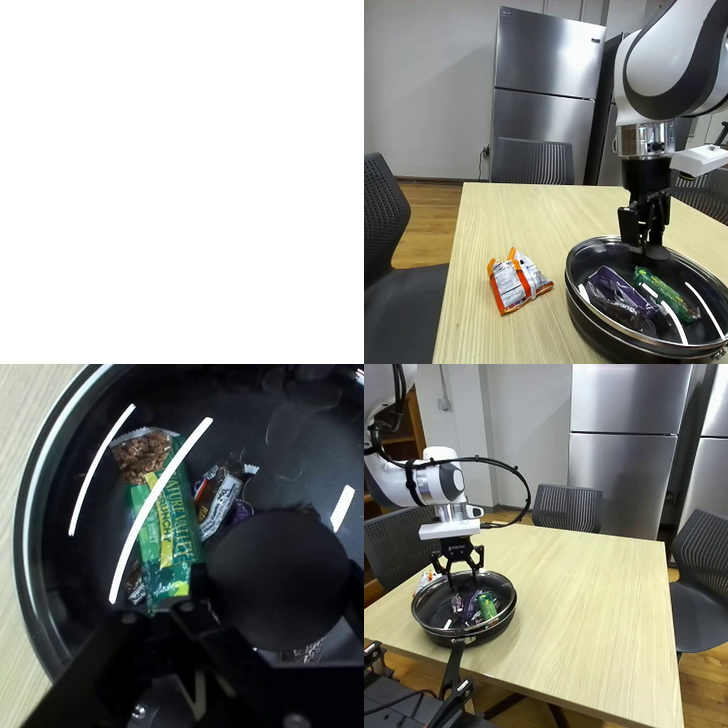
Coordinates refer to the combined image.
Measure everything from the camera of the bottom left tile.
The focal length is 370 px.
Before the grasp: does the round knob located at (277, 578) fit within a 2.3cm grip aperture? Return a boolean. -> false
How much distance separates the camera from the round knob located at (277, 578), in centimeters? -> 14.6cm
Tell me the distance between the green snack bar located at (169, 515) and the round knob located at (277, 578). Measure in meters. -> 0.105m
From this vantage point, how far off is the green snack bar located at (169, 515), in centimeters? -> 23.2cm
